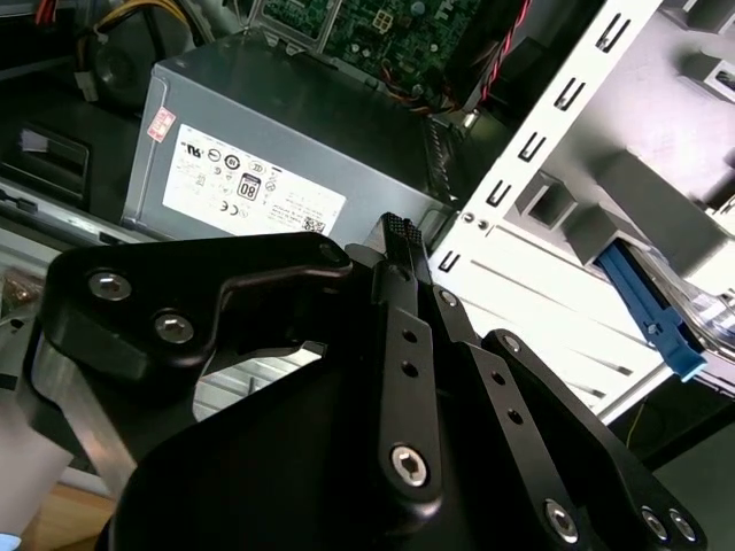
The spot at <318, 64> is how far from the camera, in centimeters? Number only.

29.6

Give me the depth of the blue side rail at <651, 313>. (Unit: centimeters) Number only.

28.3

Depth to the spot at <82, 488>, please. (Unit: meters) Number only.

0.872

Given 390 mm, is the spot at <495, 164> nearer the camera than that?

Yes

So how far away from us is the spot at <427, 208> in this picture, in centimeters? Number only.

20.7

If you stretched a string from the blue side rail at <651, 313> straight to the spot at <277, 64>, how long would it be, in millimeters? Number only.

271

